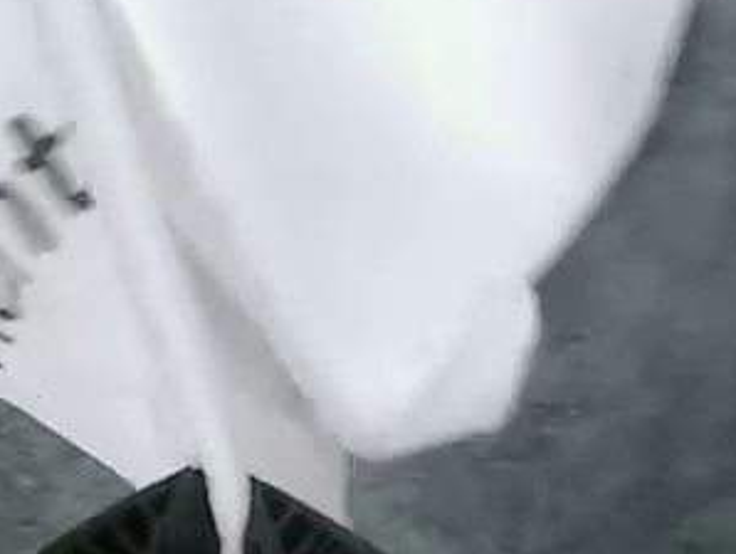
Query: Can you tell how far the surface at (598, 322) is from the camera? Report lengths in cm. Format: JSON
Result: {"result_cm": 24.0}
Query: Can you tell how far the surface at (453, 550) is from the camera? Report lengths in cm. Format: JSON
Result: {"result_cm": 25.7}
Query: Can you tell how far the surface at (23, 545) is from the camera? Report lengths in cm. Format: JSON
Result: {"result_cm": 23.3}
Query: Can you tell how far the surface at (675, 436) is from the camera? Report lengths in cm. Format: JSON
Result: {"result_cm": 25.3}
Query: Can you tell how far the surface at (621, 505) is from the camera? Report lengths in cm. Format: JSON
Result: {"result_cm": 25.9}
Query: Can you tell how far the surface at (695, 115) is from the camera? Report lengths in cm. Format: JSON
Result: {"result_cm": 22.5}
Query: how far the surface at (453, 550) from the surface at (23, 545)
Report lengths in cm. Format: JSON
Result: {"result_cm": 9.7}
